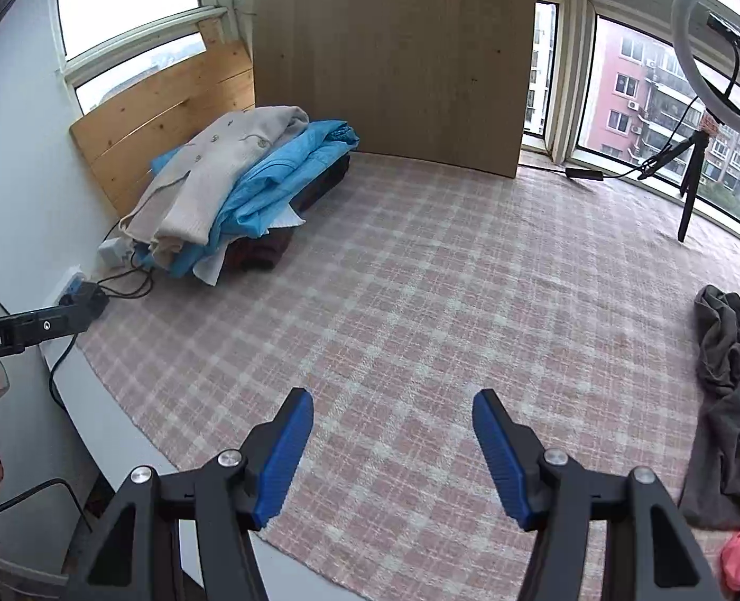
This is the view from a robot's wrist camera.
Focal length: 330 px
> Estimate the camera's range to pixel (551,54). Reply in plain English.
It's about 14.5 inches away.
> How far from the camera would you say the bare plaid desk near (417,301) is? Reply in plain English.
The camera is 12.9 inches from the bare plaid desk near (417,301).
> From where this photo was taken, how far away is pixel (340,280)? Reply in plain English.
14.0 inches from the camera.
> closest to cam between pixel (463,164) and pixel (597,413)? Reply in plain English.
pixel (597,413)
